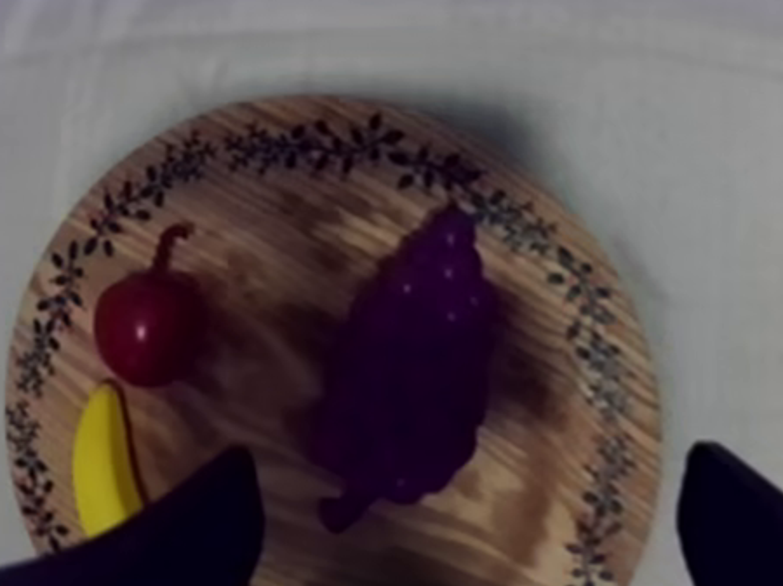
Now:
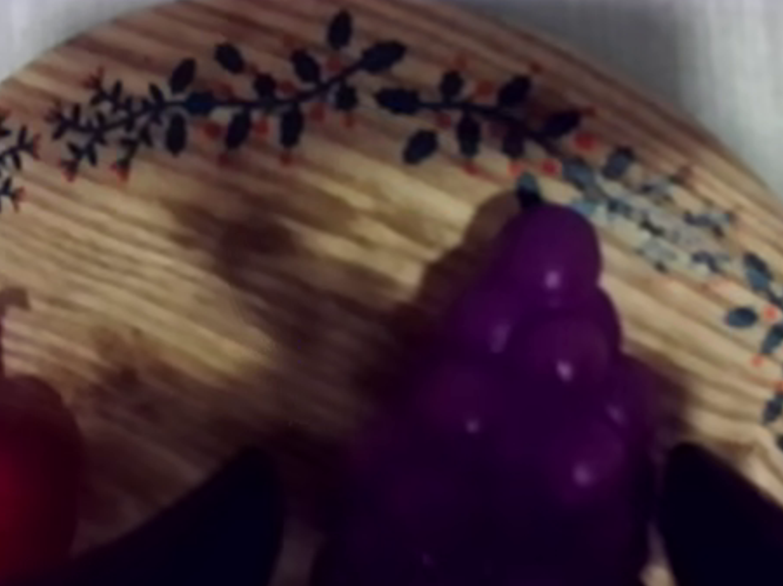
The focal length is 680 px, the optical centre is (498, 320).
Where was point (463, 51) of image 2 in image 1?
[431, 138]
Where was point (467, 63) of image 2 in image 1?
[431, 144]
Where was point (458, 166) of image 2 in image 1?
[422, 192]
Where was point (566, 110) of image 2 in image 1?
[474, 170]
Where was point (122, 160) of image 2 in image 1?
[261, 168]
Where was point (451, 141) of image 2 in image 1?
[420, 180]
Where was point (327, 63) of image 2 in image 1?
[367, 136]
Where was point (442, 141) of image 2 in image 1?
[416, 179]
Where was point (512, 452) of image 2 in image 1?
[423, 300]
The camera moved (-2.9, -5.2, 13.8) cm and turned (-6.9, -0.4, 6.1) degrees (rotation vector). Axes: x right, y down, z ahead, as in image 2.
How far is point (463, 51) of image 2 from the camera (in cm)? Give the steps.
Same point in image 1: (431, 138)
Lens distortion: too large to triangulate
Depth ≈ 12.0 cm
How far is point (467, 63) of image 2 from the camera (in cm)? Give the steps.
Same point in image 1: (431, 144)
Lens distortion: too large to triangulate
Depth ≈ 12.1 cm
